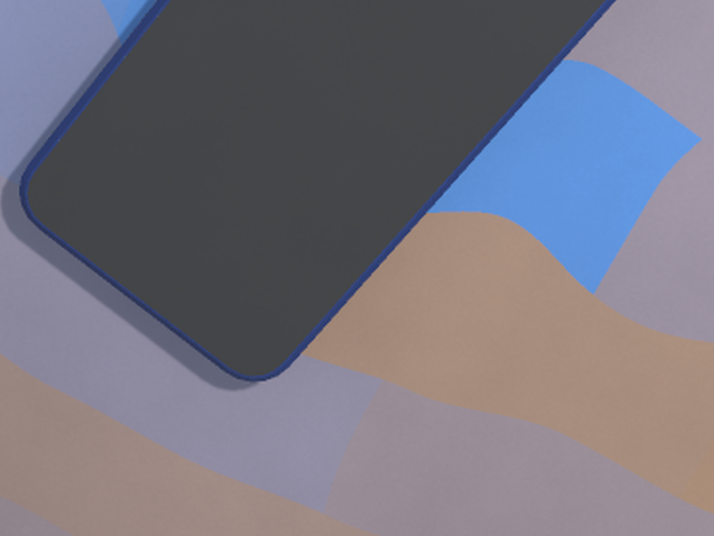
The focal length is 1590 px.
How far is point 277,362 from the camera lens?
342 millimetres

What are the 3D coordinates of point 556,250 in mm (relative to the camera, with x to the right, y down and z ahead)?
(42, -4, 344)

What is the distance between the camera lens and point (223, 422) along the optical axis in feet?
1.165

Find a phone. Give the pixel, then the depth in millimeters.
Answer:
(343, 68), 323 millimeters

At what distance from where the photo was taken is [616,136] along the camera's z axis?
1.104 feet

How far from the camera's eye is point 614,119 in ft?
1.100

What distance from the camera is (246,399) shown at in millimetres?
353

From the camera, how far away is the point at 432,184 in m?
0.330

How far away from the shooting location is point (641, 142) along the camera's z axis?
1.106 ft

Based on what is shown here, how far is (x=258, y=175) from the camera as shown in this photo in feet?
1.080
